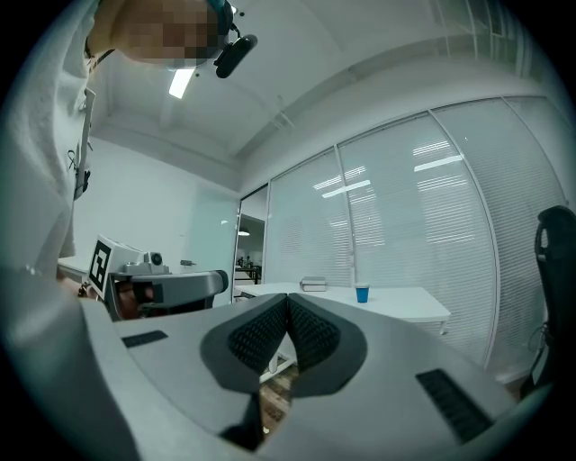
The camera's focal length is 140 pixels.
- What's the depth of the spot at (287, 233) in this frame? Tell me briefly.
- Looks like 157 cm.
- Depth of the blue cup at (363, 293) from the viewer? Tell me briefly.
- The camera is 55 cm from the blue cup at (363, 293).
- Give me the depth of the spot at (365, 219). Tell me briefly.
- Depth: 104 cm.
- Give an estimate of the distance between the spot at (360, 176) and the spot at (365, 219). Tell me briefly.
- Approximately 43 cm.
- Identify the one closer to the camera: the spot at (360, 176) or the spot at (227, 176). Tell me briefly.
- Looks like the spot at (360, 176).
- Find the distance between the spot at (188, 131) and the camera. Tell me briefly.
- 209 cm.
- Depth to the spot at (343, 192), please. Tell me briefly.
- 123 cm or so.
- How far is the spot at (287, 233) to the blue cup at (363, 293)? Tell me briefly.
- Straight line: 110 cm.
